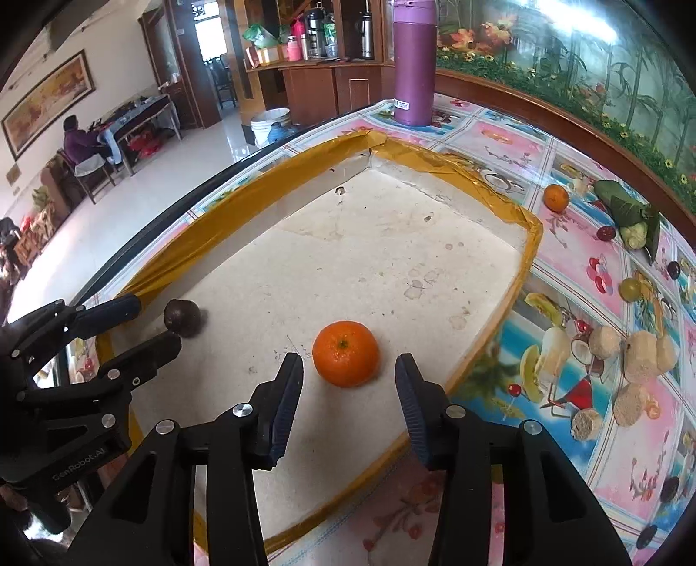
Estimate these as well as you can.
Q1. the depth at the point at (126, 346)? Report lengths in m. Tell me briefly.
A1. 0.15 m, roughly.

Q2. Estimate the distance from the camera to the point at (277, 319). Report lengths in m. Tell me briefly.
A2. Around 0.17 m.

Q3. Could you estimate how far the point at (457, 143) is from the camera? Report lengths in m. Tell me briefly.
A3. Depth: 0.31 m.

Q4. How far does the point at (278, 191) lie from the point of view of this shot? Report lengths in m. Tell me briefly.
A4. Its depth is about 0.20 m.

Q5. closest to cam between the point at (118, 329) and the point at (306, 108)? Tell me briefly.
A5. The point at (118, 329) is closer.

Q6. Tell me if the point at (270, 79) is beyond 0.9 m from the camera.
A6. Yep.

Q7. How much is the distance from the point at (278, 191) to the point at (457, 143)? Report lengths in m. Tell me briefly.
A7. The distance is about 0.27 m.

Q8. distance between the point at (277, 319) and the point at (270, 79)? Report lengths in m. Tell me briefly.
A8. 2.09 m or so.

